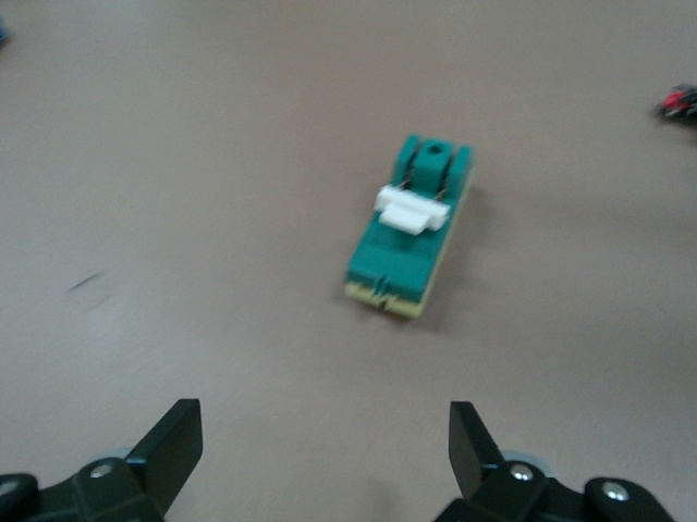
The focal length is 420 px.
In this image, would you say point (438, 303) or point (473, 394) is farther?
point (438, 303)

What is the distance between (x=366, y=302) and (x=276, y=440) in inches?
3.53

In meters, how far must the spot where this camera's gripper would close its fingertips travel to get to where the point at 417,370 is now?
0.074

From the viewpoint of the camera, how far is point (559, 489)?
0.341 ft

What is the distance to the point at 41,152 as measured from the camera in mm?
346

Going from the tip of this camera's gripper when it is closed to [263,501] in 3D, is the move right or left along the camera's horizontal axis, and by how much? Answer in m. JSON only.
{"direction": "left", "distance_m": 0.030}

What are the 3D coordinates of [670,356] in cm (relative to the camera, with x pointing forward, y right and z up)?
(22.1, 16.9, -4.8)

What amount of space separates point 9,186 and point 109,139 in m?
0.081

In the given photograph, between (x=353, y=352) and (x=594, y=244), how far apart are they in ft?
0.558

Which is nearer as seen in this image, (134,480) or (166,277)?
(134,480)

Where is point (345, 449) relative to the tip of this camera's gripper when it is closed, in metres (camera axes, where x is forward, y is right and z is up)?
(0.036, 0.007, -0.025)

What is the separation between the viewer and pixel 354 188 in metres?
0.306

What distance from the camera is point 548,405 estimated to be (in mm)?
209

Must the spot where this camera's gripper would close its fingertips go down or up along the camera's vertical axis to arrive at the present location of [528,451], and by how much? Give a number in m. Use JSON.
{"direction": "down", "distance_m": 0.025}

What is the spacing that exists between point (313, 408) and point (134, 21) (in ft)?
1.666

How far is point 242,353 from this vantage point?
232mm

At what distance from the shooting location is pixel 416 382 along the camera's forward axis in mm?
218

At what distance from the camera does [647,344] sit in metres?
0.226

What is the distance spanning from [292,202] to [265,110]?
120mm

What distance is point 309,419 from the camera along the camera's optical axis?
0.209 m

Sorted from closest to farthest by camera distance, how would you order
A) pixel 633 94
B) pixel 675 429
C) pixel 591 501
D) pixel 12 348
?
1. pixel 591 501
2. pixel 675 429
3. pixel 12 348
4. pixel 633 94

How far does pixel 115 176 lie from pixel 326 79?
0.203 m

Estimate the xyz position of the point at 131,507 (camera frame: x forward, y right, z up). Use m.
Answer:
(0.086, -0.045, -0.050)

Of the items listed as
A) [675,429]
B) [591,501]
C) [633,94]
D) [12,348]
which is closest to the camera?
[591,501]

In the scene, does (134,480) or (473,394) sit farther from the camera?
(473,394)

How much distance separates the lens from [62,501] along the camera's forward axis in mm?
101

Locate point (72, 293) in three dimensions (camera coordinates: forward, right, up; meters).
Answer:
(0.261, -0.174, -0.017)
